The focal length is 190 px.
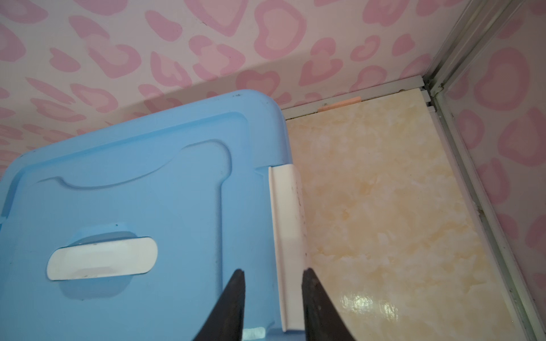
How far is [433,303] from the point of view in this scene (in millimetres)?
233

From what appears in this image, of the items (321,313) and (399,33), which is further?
(399,33)

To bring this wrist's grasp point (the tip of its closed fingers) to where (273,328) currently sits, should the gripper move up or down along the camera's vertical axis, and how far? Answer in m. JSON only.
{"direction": "down", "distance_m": 0.034}

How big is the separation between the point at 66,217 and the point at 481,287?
453 millimetres

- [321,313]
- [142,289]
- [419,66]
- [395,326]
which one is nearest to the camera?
[321,313]

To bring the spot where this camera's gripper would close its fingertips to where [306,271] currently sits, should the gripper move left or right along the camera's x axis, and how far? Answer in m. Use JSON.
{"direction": "right", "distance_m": 0.017}

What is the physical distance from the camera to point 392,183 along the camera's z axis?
0.281 metres

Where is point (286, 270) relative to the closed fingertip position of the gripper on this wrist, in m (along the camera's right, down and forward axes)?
(0.010, 0.006, 0.022)

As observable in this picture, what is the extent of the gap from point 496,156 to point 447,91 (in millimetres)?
124

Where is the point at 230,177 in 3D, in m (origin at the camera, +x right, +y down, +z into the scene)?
(-0.032, 0.005, 0.148)

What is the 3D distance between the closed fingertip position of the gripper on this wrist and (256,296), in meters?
0.032

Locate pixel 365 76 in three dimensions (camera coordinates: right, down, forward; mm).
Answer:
(160, -151, 325)

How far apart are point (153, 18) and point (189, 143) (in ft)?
0.535

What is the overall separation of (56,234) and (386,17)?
1.383 ft

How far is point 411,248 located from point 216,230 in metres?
0.260

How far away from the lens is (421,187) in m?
0.270

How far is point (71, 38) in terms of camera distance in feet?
0.753

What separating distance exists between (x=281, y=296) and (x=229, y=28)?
27.0 cm

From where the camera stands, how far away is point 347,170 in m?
0.301

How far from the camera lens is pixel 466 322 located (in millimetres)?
222

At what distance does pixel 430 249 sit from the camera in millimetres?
248

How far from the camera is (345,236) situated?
27.7 centimetres

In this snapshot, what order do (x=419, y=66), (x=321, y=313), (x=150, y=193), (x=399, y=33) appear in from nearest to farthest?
(x=321, y=313) < (x=150, y=193) < (x=399, y=33) < (x=419, y=66)

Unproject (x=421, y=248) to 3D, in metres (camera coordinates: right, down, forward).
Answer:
(0.198, 0.095, 0.251)

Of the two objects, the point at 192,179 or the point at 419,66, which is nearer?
the point at 192,179

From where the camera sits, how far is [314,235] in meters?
0.288
